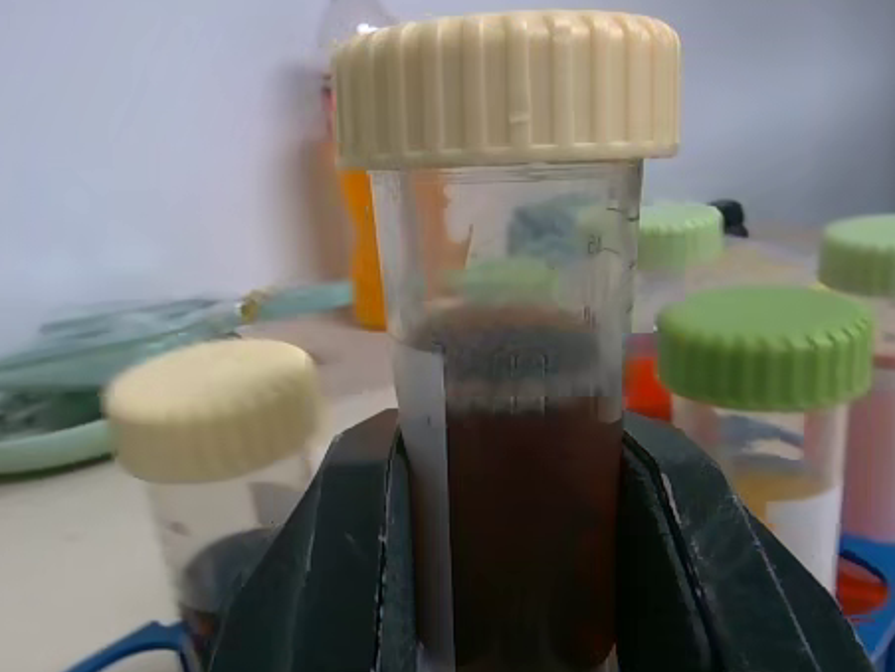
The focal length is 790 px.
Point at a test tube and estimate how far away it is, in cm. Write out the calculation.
Location: (763, 363)
Opposite edges: (673, 415), (845, 444)
Size in pixels = sqrt((845 - 673)**2 + (444 - 415)**2) = 174 px
Physical size ~ 2.9 cm
Depth = focal length * physical size / size in pixels = 790 * 2.9 / 174 = 13.2 cm
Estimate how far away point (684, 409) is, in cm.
13.6
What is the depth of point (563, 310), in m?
0.074
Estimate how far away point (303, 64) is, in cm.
58.6
